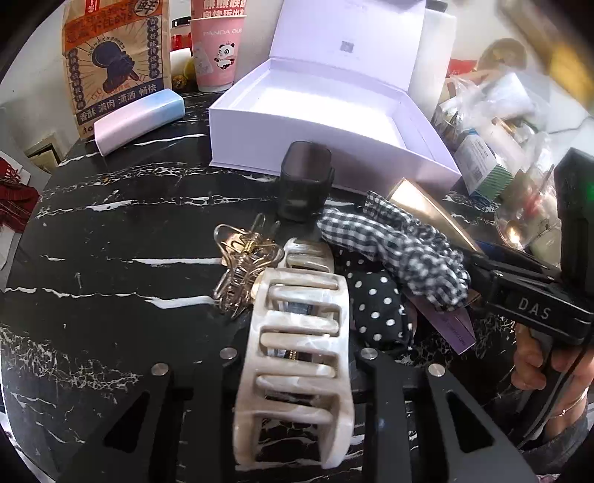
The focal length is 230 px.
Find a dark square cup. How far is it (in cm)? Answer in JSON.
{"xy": [304, 178], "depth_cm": 13.5}
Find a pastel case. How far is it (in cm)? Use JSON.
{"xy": [141, 119], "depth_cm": 18.5}
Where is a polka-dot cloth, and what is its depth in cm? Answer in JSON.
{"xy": [375, 308], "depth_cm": 10.0}
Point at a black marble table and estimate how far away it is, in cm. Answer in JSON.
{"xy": [111, 230], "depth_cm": 14.1}
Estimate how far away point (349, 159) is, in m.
0.170
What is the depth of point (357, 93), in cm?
29.2
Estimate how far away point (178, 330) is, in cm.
11.8
